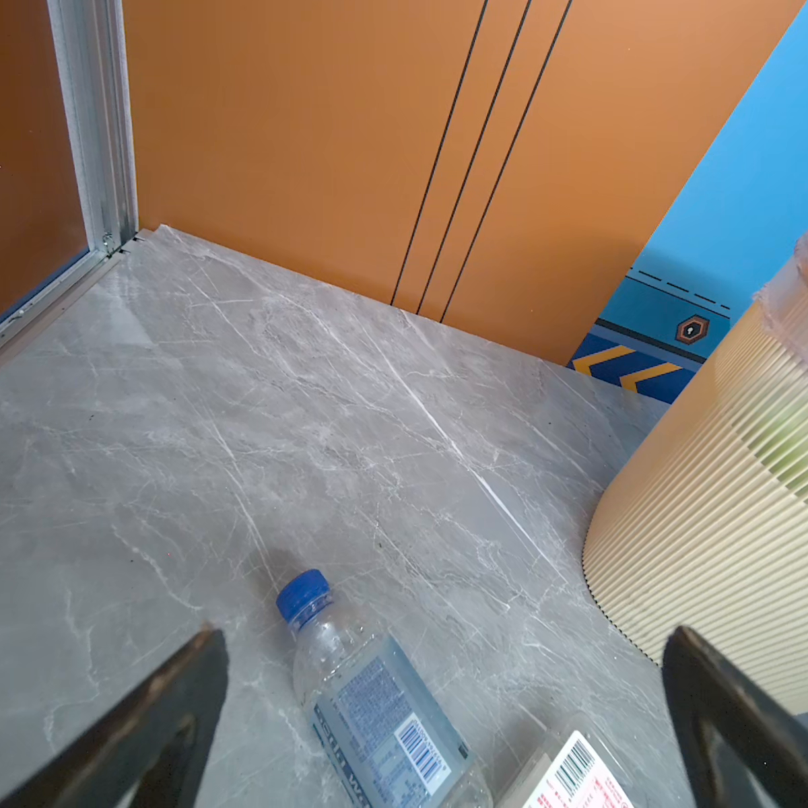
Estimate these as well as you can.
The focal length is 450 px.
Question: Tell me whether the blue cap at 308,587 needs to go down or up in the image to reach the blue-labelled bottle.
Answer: down

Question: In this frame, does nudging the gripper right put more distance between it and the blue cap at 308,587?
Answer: yes

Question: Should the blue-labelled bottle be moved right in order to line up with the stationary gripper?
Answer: yes

